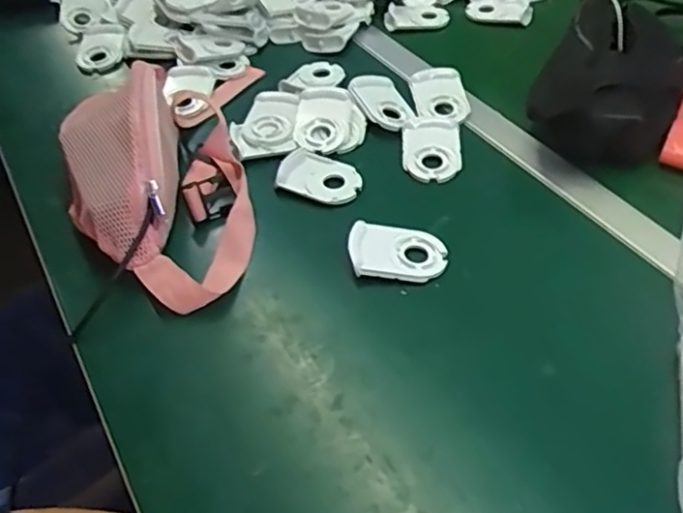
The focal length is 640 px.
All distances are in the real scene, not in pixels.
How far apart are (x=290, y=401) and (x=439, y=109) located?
1.308 ft

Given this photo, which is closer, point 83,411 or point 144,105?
point 144,105

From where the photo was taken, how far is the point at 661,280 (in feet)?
1.70

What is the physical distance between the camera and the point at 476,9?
2.898ft

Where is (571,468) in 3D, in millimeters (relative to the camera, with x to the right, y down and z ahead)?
(155, 143, 431)

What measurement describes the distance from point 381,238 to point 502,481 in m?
0.23

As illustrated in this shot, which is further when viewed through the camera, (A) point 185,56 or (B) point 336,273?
(A) point 185,56

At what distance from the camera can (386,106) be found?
2.314ft

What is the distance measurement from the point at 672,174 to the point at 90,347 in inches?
22.60

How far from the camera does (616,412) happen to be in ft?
1.49

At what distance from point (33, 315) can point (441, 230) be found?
0.92m

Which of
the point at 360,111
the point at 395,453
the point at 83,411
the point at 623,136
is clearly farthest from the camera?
the point at 83,411

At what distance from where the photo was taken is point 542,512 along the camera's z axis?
41.1 centimetres

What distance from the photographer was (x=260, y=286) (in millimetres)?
547

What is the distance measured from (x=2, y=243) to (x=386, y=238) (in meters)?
1.42

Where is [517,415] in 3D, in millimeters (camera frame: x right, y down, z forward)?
(126, 114, 457)

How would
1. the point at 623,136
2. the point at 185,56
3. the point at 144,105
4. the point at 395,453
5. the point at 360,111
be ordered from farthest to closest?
the point at 185,56 > the point at 360,111 > the point at 623,136 > the point at 144,105 > the point at 395,453

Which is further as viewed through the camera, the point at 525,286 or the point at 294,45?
the point at 294,45

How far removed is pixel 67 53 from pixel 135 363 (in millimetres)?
532

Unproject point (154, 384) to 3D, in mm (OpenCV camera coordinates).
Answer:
(-137, 94, 467)

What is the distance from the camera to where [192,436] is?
43.6cm

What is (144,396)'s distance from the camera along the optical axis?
18.02 inches

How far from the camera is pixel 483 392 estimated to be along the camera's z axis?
0.47 metres
